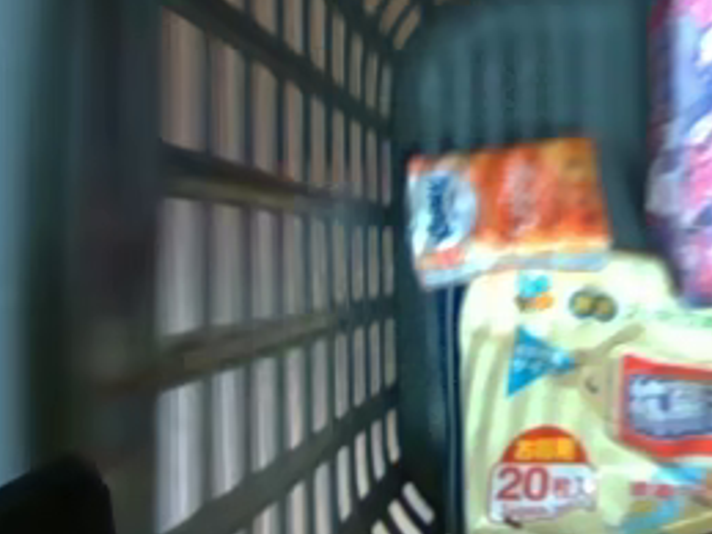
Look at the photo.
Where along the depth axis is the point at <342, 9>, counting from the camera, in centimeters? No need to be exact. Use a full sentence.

From the lens, the point at <342, 9> is about 29 cm away.

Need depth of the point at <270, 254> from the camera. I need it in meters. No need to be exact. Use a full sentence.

The distance from the camera to the point at <270, 254> is 0.22 m.

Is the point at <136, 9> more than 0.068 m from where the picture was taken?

Yes.

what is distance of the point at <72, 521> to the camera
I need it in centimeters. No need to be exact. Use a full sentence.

Looking through the camera, the point at <72, 521> is about 10 cm away.

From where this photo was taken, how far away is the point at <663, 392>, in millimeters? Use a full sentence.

In this image, the depth of the point at <663, 392> is roughly 319 mm.

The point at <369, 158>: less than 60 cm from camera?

Yes.

